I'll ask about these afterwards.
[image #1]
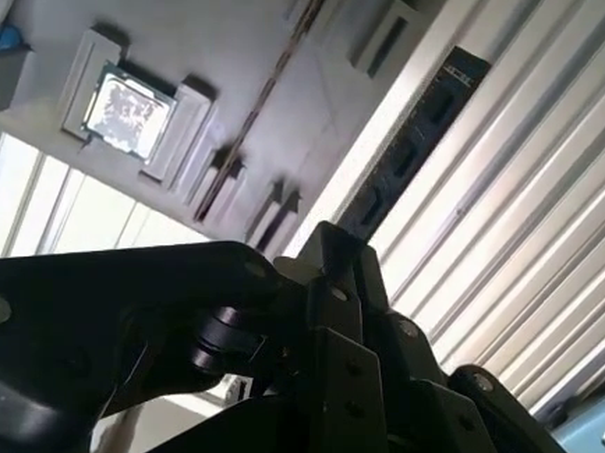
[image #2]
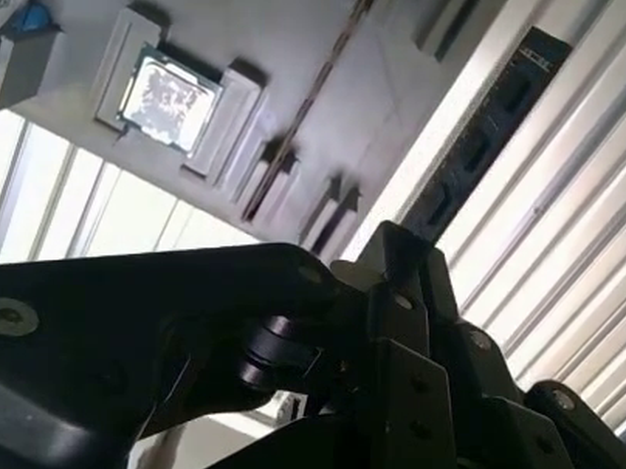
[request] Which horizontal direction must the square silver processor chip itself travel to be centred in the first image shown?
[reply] Right.
